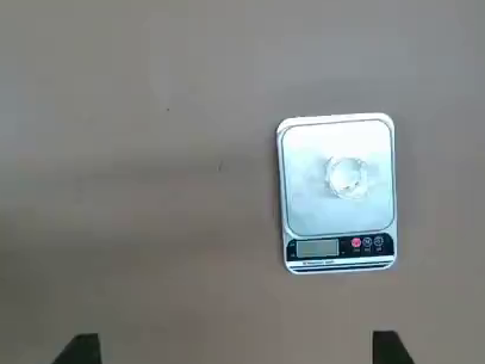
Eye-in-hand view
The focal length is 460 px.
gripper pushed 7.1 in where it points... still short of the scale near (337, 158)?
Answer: Yes
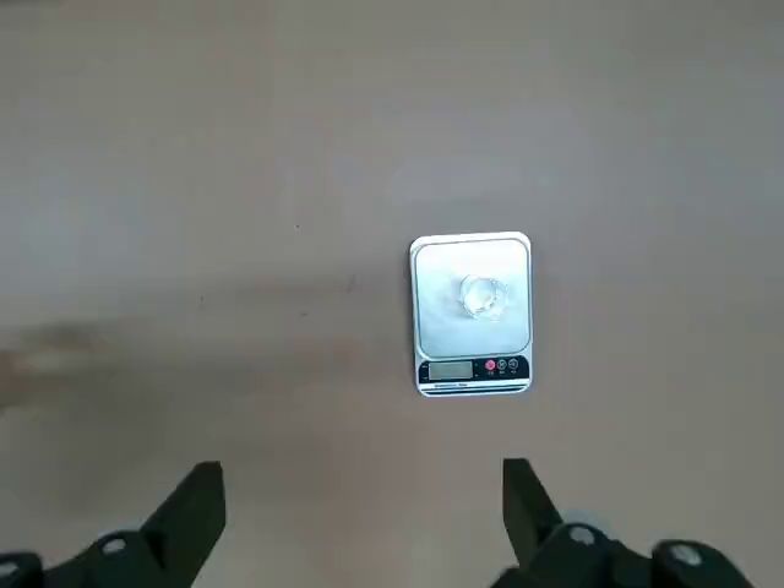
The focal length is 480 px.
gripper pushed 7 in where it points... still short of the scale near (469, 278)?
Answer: Yes
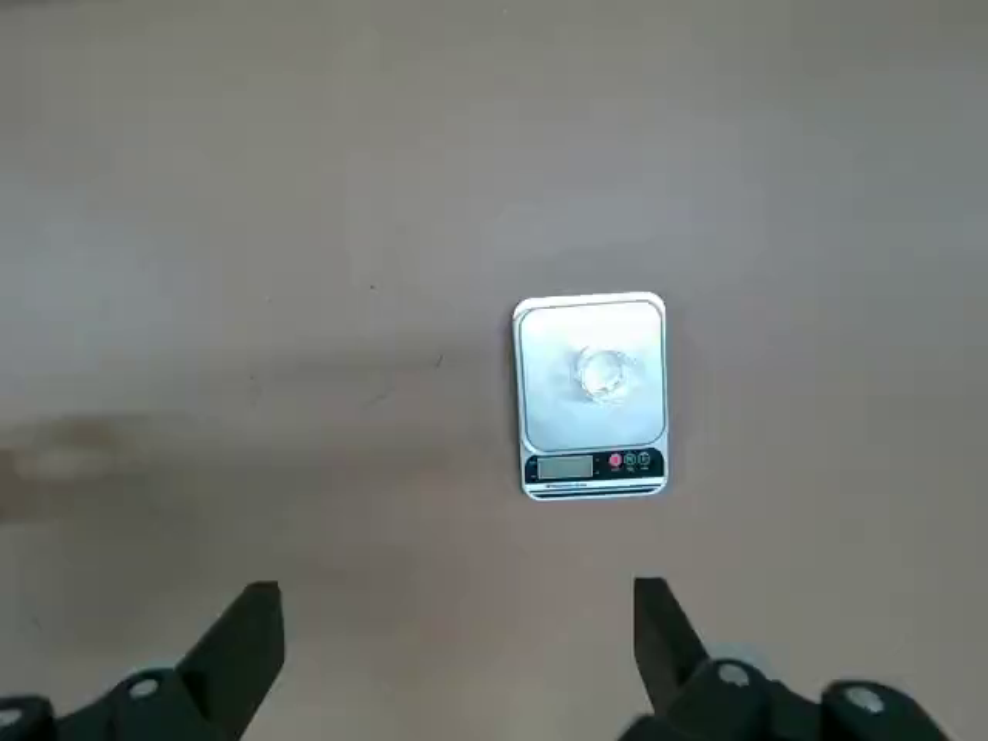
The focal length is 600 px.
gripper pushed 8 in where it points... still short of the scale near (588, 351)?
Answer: Yes
